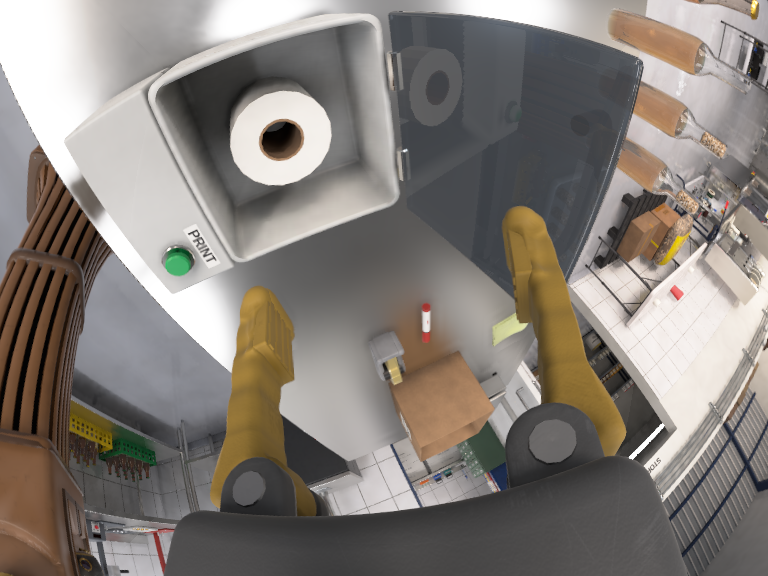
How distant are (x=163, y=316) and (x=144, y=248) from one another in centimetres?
160.1

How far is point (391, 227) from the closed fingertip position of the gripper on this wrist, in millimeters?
337

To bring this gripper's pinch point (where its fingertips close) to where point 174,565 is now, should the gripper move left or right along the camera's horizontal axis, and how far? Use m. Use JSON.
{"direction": "left", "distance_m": 0.040}

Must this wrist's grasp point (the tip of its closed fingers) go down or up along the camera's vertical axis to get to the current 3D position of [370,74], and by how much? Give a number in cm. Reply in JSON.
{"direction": "up", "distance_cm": 15.7}

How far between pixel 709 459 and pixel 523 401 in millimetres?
6943

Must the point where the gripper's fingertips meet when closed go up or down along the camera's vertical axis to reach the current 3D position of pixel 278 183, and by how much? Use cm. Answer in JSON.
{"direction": "up", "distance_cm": 8.0}

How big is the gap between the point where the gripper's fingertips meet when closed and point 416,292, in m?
0.47

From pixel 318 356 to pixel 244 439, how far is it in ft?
1.87

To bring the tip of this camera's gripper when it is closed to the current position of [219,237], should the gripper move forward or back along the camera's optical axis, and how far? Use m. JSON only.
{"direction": "forward", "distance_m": 0.104}

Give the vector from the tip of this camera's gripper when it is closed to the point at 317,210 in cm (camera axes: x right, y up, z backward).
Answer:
(-6.3, 6.6, -15.6)

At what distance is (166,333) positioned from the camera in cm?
154.8

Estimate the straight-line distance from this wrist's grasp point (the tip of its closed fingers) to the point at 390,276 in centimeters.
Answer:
40.6

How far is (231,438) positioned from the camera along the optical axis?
7.6cm

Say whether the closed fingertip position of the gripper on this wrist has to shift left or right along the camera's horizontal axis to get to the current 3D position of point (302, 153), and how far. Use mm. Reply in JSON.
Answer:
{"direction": "left", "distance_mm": 67}

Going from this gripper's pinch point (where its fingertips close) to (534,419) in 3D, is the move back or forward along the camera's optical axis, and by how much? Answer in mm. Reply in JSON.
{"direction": "back", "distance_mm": 82}

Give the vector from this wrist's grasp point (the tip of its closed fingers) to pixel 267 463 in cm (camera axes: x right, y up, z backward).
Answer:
(-2.9, -4.6, 7.1)

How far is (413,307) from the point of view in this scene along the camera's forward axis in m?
0.64

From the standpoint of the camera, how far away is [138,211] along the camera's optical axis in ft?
0.62

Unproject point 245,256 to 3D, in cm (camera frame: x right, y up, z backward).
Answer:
(-12.0, 2.7, -26.5)

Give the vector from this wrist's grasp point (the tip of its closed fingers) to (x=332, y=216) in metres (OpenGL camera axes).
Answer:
(-0.048, 0.058, -0.148)
